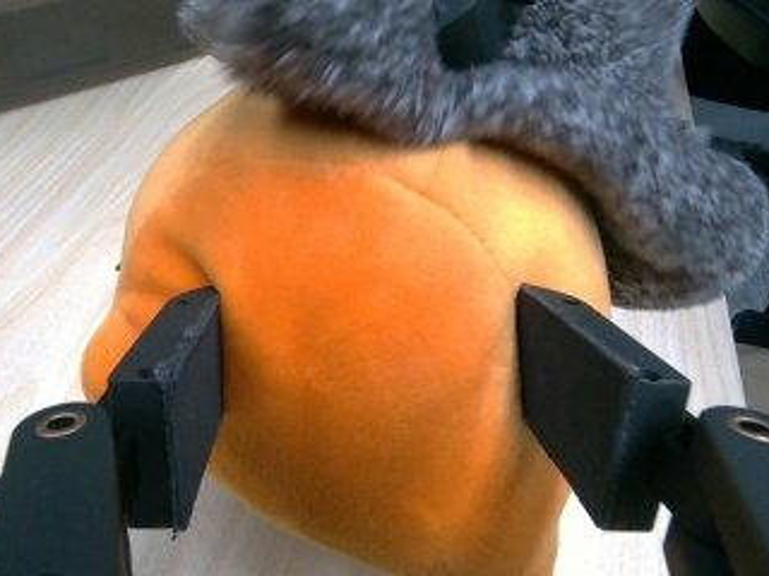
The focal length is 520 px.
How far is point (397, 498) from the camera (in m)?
0.082
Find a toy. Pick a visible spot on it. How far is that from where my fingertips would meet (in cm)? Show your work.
Where the fingertips would meet: at (371, 318), depth ≈ 11.2 cm
Toy: at (390, 186), depth ≈ 8.7 cm
Ahead = object depth − fingertip depth = 8.7 − 11.2 = -2.5 cm
Right of the fingertips ≈ 0.1 cm
Down from the fingertips ≈ -2.4 cm
Straight-line distance = √(ahead² + right² + down²) = √((-2.5)² + 0.1² + (-2.4)²) = 3.5 cm
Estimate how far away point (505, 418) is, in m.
0.081
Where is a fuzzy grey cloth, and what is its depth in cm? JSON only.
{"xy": [565, 102], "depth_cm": 9.4}
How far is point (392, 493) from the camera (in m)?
0.082
